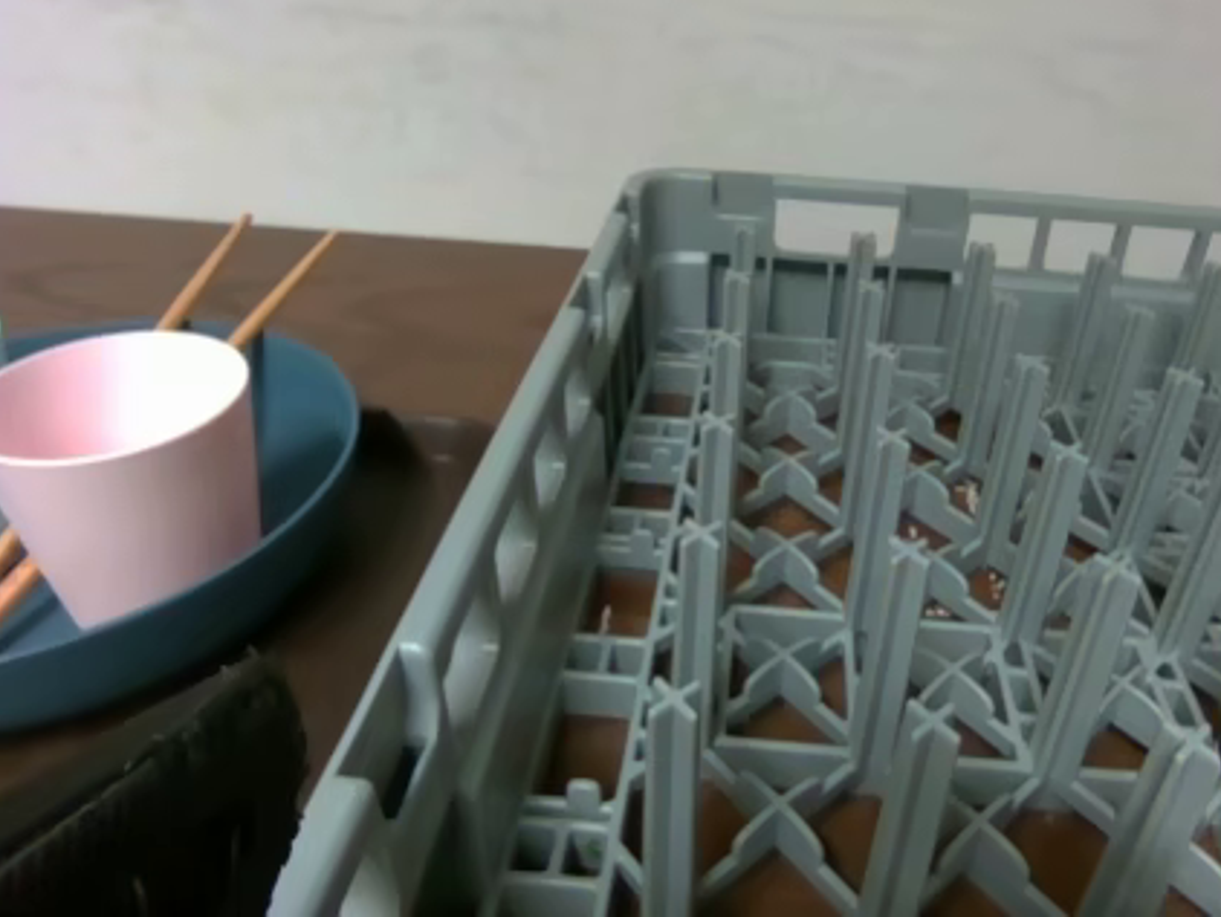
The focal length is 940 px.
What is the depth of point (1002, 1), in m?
0.530
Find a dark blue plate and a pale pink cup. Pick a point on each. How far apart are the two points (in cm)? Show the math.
Dark blue plate: at (50, 669), depth ≈ 24.9 cm
Pale pink cup: at (102, 429), depth ≈ 30.4 cm
Offset in the image plane ≈ 6.6 cm
Depth offset = 30.4 − 24.9 = 5.5 cm
Straight-line distance = √(offset in the image plane² + depth offset²) = √(6.6² + 5.5²) = 8.6 cm
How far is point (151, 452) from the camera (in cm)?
26.0
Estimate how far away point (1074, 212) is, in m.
0.454
